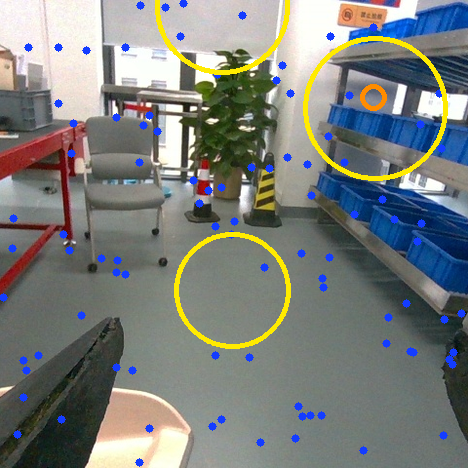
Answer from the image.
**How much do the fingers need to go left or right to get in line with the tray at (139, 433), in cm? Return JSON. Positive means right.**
{"right_cm": -7.5}

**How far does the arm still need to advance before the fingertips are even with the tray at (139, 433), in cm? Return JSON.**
{"value_cm": 8.1}

